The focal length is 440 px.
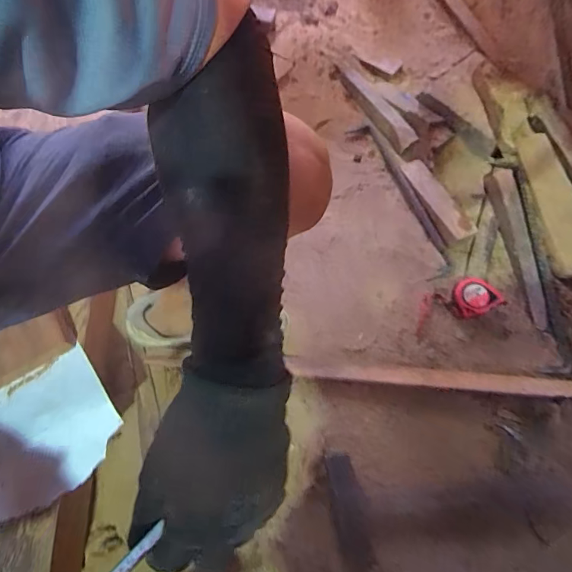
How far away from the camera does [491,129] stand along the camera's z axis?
944 mm

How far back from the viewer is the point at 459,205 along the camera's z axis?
89.5 centimetres

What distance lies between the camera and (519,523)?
761 millimetres

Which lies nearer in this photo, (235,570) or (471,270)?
(235,570)

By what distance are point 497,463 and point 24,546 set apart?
708 millimetres

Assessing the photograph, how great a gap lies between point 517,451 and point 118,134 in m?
0.778

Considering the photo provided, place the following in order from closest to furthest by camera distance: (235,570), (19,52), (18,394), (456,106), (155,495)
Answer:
(19,52) → (155,495) → (18,394) → (235,570) → (456,106)

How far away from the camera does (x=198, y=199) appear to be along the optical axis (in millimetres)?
280

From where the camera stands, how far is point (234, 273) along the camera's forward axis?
0.921 feet

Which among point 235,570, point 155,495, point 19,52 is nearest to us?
point 19,52

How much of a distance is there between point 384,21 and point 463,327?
0.737 meters

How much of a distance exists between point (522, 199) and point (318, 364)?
0.518m

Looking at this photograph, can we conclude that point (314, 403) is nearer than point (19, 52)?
No

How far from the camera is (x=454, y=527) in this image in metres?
0.745

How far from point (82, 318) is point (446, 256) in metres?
0.656

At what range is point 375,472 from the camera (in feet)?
2.444

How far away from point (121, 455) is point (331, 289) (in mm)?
459

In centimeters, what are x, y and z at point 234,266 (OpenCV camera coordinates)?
(-3.5, -1.3, 28.1)

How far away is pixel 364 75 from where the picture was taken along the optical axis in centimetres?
99.0

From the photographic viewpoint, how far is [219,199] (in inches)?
11.06

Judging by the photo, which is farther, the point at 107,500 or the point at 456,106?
the point at 456,106

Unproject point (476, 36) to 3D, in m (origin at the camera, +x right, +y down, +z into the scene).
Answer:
(0.421, -0.571, 1.080)

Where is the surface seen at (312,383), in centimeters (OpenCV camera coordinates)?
(3.9, 16.3, 77.3)
